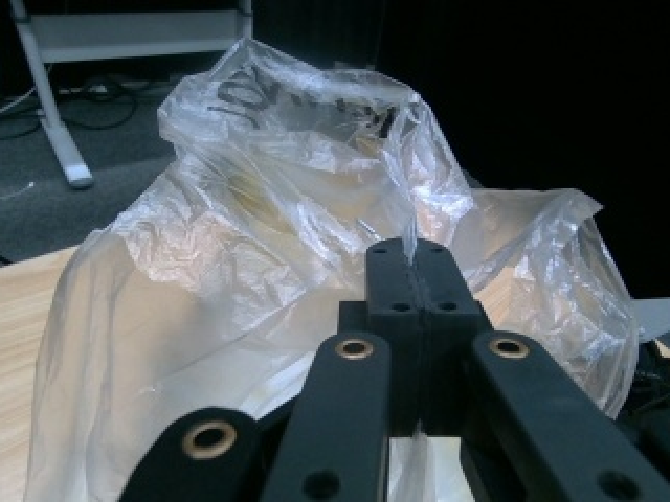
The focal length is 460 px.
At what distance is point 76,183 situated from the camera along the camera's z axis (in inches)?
58.27

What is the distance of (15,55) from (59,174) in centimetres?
48.4

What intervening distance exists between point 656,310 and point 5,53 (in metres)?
2.016

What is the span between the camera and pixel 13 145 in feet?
5.275

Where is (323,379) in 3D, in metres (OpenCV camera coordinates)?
(-0.002, 0.019, 0.066)

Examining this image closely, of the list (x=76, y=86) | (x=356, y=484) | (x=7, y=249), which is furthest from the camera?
(x=76, y=86)

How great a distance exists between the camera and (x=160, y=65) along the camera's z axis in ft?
6.808

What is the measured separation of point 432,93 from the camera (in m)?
1.488

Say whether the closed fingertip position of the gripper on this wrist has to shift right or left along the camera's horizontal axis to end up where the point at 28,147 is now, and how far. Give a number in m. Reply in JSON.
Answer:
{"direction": "left", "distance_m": 1.071}

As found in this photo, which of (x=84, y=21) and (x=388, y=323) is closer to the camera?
(x=388, y=323)

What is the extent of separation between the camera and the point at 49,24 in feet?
4.984

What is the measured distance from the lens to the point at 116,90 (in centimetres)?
195.9

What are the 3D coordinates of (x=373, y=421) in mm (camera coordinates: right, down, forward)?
(5, 22, 57)

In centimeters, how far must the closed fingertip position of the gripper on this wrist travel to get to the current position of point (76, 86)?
219.8

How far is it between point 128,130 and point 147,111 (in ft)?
0.534

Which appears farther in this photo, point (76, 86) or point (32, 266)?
point (76, 86)

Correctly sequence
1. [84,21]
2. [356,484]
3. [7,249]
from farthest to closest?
[84,21], [7,249], [356,484]

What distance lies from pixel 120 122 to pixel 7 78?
37.5 cm

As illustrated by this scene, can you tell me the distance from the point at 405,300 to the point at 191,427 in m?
0.043

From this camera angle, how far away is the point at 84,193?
4.865ft

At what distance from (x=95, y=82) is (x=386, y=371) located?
225.1 cm

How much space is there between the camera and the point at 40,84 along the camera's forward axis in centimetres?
156.1

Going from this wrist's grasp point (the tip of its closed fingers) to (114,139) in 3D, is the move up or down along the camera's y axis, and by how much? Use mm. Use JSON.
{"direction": "up", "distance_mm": 423}

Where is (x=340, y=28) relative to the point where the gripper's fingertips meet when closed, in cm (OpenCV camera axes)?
(1.5, -120.8, 232.9)

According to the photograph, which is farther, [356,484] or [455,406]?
[455,406]

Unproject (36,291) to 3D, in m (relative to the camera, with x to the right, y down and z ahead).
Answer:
(-0.279, 0.038, 0.438)

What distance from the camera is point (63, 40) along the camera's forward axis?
155.6cm
